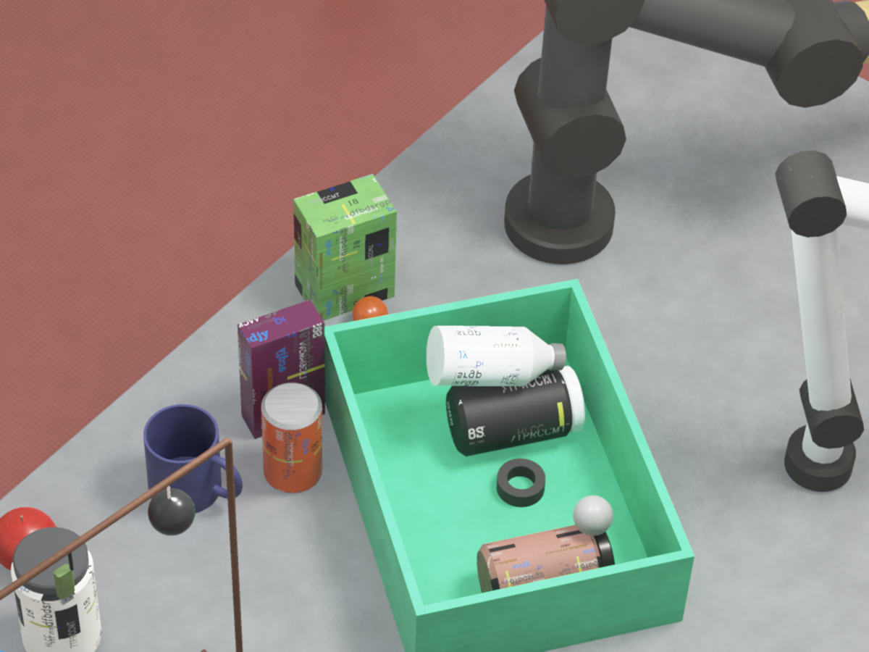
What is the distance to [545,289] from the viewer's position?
9.250 feet

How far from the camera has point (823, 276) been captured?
2529 millimetres

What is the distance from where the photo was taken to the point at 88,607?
8.385ft

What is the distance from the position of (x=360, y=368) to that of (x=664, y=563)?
0.46 m

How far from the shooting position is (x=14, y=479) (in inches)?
145.55

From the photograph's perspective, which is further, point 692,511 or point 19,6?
point 19,6

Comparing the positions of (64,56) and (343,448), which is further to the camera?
(64,56)

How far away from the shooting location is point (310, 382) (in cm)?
278.7

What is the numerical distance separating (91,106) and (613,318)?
154.2cm

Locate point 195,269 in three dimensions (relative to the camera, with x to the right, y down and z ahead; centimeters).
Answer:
(-38.5, -9.1, 398.5)

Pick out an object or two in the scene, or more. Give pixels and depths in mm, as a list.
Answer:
- box (345, 245): 2856 mm

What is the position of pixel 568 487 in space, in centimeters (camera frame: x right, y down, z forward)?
(15.0, 18.2, 278.2)

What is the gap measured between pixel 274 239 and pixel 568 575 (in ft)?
5.17

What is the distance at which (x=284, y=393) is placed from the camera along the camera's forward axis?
106.49 inches

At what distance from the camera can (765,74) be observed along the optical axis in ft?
10.63

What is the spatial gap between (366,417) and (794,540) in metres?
0.50

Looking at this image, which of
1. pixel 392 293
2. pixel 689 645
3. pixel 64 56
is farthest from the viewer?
pixel 64 56

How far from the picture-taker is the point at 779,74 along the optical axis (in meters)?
2.78
